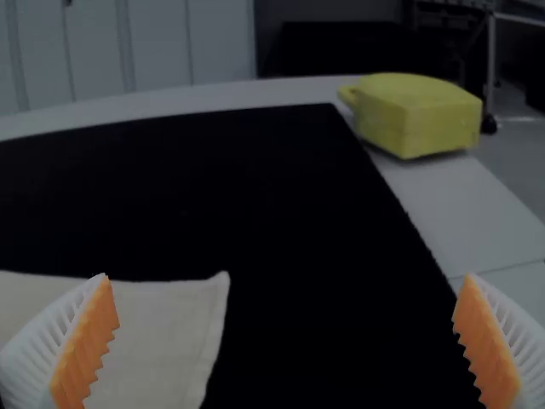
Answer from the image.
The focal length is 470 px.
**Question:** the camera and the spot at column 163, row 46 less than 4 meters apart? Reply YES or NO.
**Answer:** YES

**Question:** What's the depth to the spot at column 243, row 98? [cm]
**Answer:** 96.9 centimeters or so.

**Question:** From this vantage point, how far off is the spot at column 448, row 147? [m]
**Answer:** 0.680 meters or so.

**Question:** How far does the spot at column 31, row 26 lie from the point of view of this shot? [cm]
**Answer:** 294.2 centimeters or so.

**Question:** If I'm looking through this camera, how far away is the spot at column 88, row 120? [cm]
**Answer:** I'd say 90.3 centimeters.

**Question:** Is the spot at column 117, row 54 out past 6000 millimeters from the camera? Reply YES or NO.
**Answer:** NO

